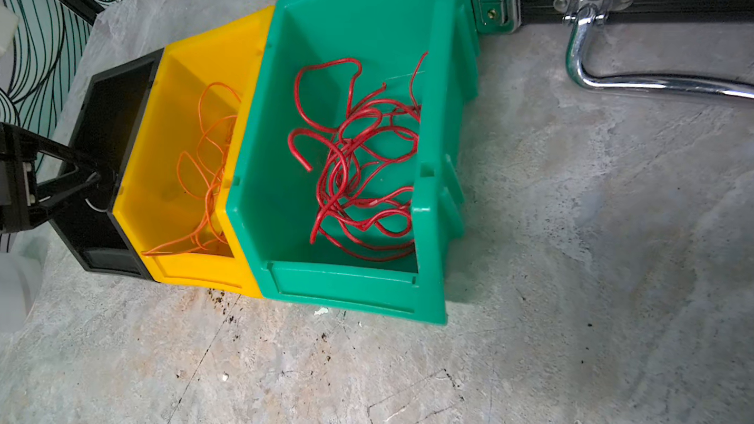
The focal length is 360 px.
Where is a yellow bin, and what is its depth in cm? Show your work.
Location: (159, 214)
Endpoints: (185, 284), (196, 36)
Apparent size = sqrt((196 - 185)^2 + (284 - 36)^2) = 248 px
Actual size ≈ 18.0 cm
Distance = focal length * actual size / apparent size = 360 * 18.0 / 248 = 26.1 cm
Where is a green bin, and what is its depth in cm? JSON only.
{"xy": [391, 12], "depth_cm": 21.4}
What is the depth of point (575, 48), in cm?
19.2
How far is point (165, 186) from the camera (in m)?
0.289
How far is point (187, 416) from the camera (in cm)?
28.5
